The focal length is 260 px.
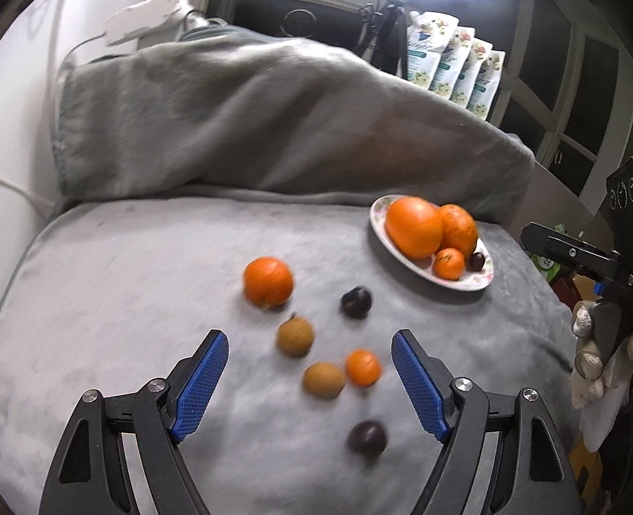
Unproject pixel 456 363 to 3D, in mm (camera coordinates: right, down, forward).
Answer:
(127, 95, 191)

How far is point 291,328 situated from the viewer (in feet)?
0.561

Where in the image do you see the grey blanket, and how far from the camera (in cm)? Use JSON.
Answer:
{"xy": [128, 288], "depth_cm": 17.9}

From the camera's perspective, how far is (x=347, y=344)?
0.634ft

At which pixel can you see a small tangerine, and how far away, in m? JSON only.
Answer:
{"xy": [363, 368], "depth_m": 0.163}

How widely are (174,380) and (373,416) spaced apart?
0.445 ft

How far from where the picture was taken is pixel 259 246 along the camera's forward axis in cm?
25.5

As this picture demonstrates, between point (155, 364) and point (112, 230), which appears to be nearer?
point (155, 364)

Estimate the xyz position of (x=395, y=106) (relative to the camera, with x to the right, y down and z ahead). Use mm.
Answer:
(102, -193, 274)

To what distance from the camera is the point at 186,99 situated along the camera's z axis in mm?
213

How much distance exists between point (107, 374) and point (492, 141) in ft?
1.896

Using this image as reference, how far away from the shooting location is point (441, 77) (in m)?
0.412

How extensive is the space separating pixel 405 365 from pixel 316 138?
278 mm

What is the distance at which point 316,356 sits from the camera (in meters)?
0.180

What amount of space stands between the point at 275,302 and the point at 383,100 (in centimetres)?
26.5

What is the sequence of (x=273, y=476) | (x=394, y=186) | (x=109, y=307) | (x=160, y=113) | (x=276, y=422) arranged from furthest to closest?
(x=394, y=186) → (x=160, y=113) → (x=109, y=307) → (x=276, y=422) → (x=273, y=476)

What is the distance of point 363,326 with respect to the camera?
0.210 meters

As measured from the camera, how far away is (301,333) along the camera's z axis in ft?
0.559

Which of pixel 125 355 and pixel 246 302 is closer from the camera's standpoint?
pixel 125 355
